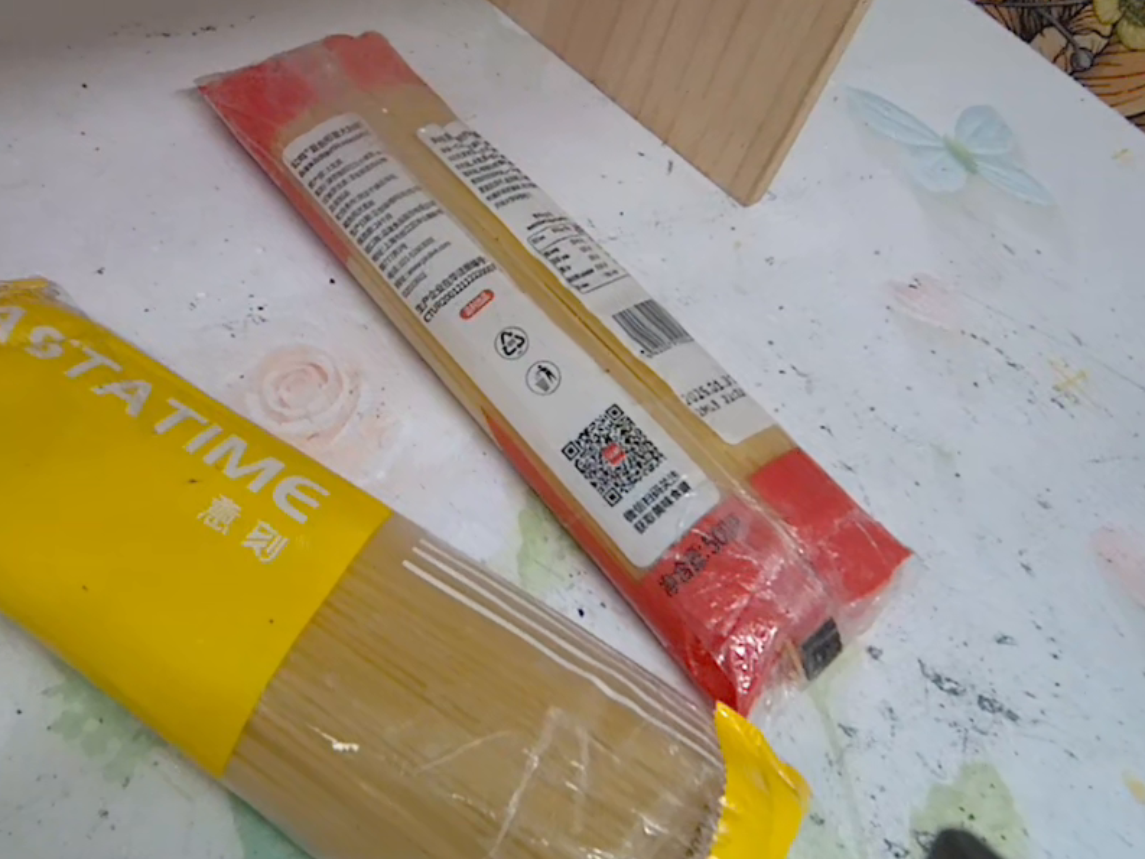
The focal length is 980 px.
which way does the red-ended pack need to move to get to the white label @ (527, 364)? left or right?
Answer:
left
To reach the red-ended pack, which vertical direction in the picture must the white label travel?
Answer:
down
